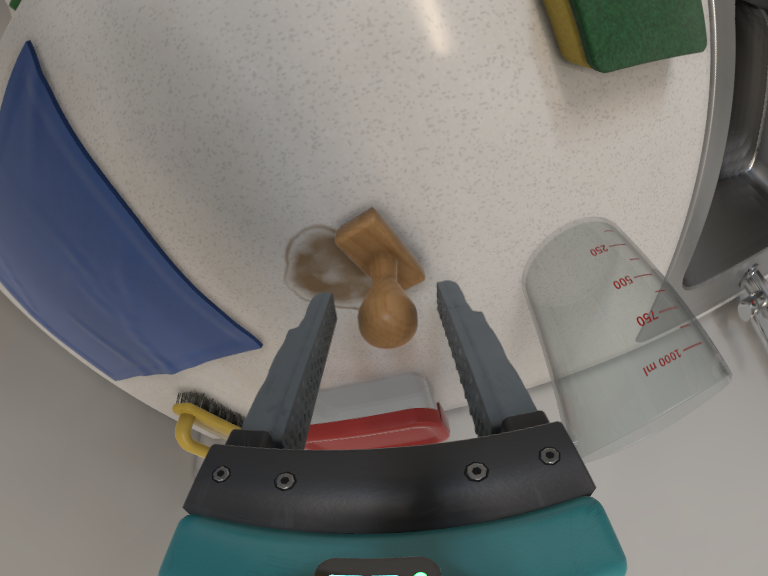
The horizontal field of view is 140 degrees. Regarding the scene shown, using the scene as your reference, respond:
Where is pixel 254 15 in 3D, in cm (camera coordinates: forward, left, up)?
(9.7, 6.0, 12.6)

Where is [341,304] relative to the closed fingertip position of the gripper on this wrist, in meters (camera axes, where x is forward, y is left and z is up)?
(0.076, 0.034, -0.006)

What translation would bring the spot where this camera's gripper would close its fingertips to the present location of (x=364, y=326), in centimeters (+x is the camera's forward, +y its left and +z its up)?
(-1.6, 1.0, -1.2)

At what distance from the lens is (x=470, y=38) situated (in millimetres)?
112

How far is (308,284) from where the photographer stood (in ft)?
0.742

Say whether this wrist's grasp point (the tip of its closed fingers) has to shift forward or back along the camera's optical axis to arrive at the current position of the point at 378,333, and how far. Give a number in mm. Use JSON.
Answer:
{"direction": "back", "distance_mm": 18}

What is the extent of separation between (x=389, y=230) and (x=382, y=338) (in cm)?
6.7

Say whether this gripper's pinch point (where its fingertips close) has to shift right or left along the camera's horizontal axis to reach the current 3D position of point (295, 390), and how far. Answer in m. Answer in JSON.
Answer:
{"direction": "left", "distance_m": 0.029}

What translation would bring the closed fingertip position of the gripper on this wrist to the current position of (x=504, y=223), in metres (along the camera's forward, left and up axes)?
(0.028, -0.080, 0.050)

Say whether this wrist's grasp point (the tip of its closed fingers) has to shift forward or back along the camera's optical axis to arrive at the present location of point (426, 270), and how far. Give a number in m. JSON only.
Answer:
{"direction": "forward", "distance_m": 0.056}

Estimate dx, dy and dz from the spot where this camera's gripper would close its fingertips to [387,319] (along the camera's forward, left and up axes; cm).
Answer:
(-2.1, -0.1, -0.8)

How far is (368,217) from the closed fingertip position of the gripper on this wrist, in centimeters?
4.8

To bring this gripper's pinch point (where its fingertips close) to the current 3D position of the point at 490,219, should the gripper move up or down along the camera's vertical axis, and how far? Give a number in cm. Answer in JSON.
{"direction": "up", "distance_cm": 5.2}

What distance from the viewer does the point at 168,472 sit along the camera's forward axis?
1.431 ft

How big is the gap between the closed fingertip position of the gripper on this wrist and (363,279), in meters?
0.061

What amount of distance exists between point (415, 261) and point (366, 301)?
0.059 metres

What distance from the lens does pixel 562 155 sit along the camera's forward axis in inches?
6.23

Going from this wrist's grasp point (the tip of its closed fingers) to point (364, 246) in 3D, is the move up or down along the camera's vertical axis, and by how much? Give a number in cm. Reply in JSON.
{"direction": "up", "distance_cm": 3.1}

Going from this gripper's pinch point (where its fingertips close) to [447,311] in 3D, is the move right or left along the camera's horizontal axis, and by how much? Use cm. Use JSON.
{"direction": "right", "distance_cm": 2.7}
